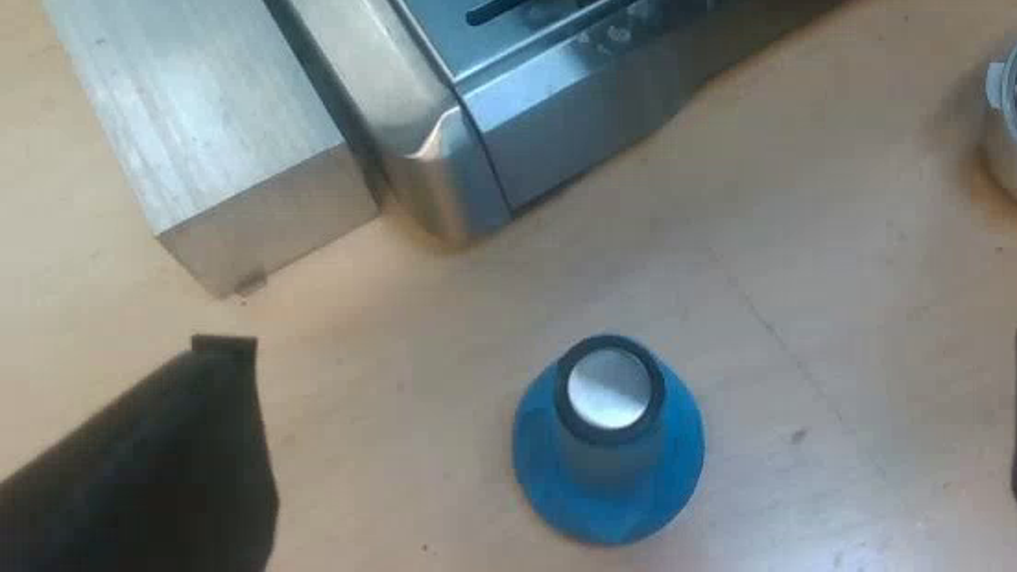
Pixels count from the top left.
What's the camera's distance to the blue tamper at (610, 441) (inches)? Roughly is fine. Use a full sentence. The camera sees the blue tamper at (610, 441) at a depth of 9in.
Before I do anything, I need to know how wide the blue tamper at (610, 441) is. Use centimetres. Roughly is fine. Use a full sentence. A gripper closing on the blue tamper at (610, 441) needs an opening of about 5cm.
